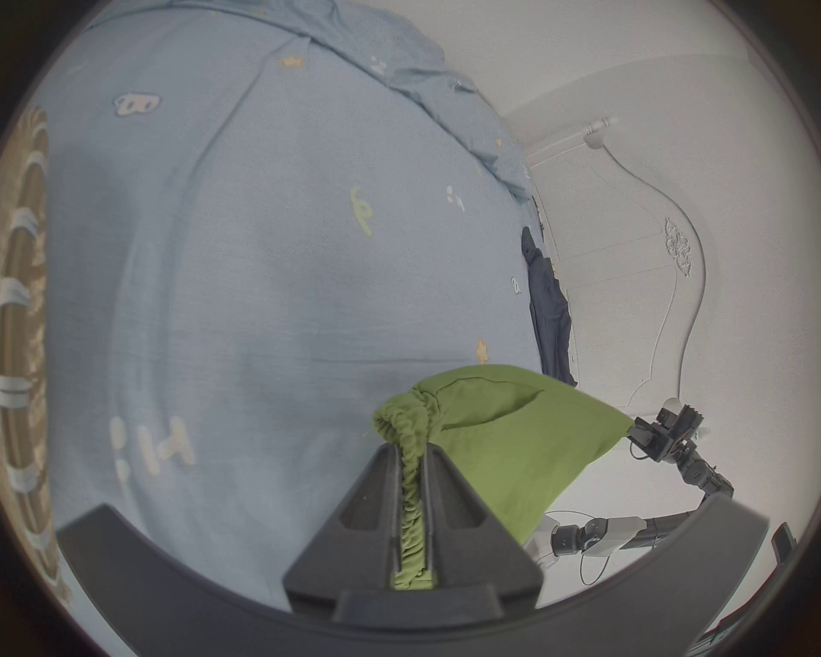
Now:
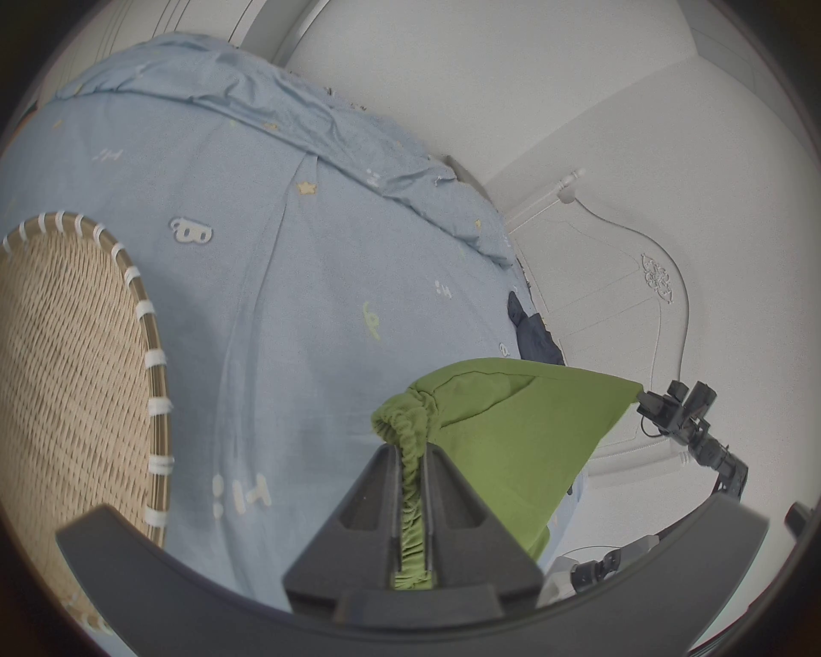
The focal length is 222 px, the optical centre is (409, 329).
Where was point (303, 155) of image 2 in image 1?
[293, 36]
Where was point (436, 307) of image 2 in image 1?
[446, 215]
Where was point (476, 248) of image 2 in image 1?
[492, 170]
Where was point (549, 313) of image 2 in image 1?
[560, 260]
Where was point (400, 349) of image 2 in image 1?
[397, 252]
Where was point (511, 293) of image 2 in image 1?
[525, 228]
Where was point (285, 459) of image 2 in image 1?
[214, 396]
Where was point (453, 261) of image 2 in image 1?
[467, 173]
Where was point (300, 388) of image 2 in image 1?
[242, 286]
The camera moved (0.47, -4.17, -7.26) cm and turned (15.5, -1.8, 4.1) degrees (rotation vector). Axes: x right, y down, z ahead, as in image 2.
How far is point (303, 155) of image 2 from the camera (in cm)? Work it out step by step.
Same point in image 1: (293, 36)
Lens distortion: too large to triangulate
Depth by eye ≈ 31.5 cm
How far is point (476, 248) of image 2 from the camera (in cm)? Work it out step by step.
Same point in image 1: (492, 170)
Lens distortion: too large to triangulate
Depth by eye ≈ 67.3 cm
